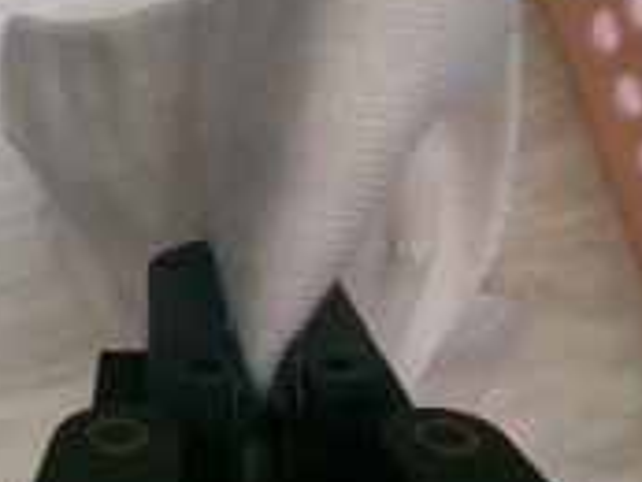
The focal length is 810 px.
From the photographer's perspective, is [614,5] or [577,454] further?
[577,454]

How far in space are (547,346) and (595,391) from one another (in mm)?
16

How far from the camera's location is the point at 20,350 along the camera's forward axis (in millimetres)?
187

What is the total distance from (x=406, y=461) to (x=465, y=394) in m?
0.14

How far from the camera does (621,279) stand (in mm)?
213

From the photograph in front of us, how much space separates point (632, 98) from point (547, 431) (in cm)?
8.0

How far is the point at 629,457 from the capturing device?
0.21 metres

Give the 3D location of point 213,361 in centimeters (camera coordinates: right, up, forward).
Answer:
(-1.2, -1.3, 8.6)

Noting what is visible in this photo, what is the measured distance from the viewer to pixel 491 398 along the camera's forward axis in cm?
20.5

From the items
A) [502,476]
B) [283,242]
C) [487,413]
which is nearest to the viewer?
[502,476]

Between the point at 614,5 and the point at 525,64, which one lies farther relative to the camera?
the point at 525,64

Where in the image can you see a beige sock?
[324, 105]

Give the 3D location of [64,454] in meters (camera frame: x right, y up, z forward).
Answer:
(-0.023, -0.019, 0.068)

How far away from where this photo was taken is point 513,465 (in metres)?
0.07

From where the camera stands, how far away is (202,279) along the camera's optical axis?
108 mm

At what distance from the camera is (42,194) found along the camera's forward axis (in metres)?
0.19

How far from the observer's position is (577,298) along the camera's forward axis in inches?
8.29
